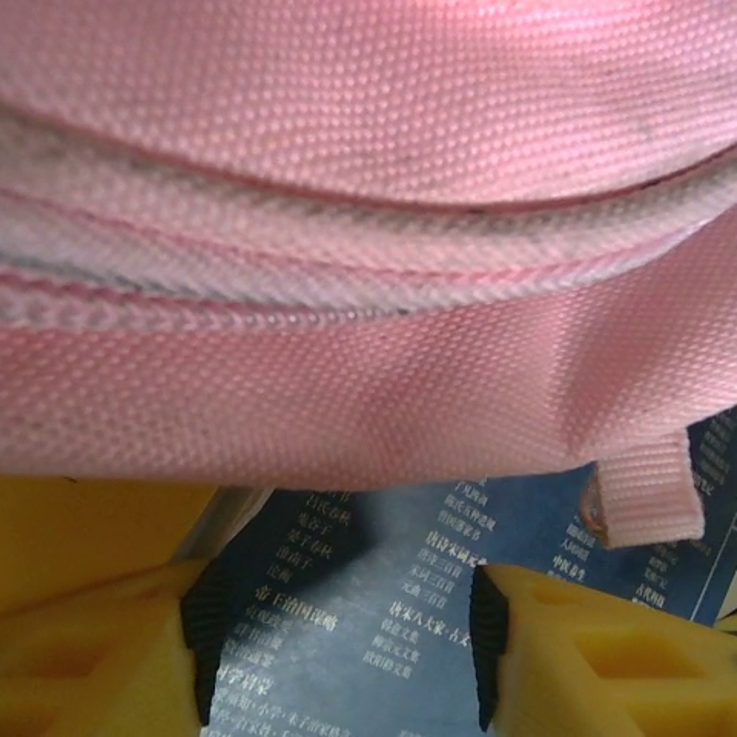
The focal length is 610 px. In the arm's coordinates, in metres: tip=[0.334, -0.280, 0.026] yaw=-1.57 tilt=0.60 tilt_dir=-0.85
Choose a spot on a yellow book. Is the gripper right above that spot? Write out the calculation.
Yellow book: pixel (16, 538)
Where the gripper would land: (310, 565)
Error right in the picture ≈ -0.045 m
Error up in the picture ≈ 0.014 m
Picture right, in the arm's axes = (cos(yaw), sin(yaw)) = (cos(-1.57), sin(-1.57)) = (0.001, -1.000)
Picture up, in the arm's axes = (-sin(yaw), cos(yaw)) = (1.000, 0.001)
Move = error right * picture right + error up * picture up = -0.045 * (0.001, -1.000) + 0.014 * (1.000, 0.001) = (0.014, 0.045) m
New position = tip + move = (0.334, -0.280) + (0.014, 0.045) = (0.348, -0.235) m
Length of the move = sqrt(0.014^2 + 0.045^2) = 0.047 m
Lined up (within 0.02 m)? 0.047 >= 0.02, so no
